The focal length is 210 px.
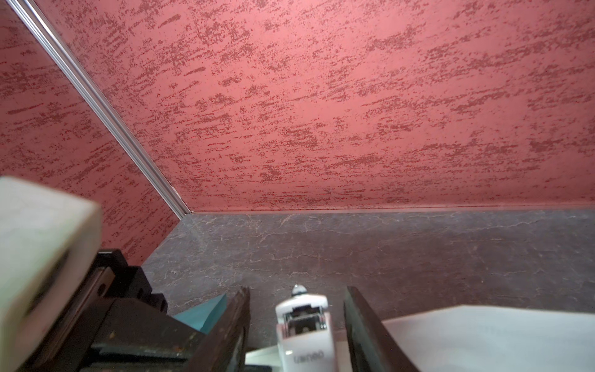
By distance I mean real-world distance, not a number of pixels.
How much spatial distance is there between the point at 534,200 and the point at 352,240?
34.2 centimetres

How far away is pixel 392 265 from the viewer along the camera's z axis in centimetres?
38.7

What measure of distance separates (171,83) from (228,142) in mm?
175

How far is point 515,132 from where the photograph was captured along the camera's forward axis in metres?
0.339

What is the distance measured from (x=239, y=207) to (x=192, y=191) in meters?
0.183

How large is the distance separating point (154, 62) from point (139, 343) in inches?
21.66

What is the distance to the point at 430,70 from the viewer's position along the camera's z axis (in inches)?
12.79

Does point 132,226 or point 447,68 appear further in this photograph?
point 132,226

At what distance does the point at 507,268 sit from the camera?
1.062ft

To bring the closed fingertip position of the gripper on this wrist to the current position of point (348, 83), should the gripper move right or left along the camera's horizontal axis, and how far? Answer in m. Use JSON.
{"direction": "right", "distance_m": 0.096}

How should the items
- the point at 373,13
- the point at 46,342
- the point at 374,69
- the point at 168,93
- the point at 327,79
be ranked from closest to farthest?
the point at 46,342 < the point at 373,13 < the point at 374,69 < the point at 327,79 < the point at 168,93

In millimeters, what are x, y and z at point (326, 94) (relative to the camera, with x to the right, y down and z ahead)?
(62, -154, 393)

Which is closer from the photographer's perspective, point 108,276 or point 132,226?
point 108,276

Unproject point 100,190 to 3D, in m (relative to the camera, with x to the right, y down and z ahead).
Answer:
(-0.548, 0.022, 0.590)

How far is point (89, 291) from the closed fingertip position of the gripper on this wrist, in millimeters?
104

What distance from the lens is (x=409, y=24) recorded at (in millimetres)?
300

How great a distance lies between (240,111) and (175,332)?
0.438m

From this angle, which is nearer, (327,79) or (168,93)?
(327,79)

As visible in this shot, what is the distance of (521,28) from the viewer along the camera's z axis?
0.891 ft

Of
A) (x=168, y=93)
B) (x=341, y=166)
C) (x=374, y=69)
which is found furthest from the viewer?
(x=168, y=93)

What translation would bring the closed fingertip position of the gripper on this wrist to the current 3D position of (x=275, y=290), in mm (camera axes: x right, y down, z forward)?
(-39, 155, 329)

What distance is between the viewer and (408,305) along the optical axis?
33.0 cm

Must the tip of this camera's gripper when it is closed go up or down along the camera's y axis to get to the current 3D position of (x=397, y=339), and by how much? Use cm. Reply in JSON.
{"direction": "down", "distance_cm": 3.9}

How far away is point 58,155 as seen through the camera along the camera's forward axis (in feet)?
1.707

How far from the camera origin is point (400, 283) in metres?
0.359

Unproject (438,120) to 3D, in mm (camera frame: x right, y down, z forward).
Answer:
(251, -99, 362)

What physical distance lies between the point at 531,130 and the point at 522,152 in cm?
3.7
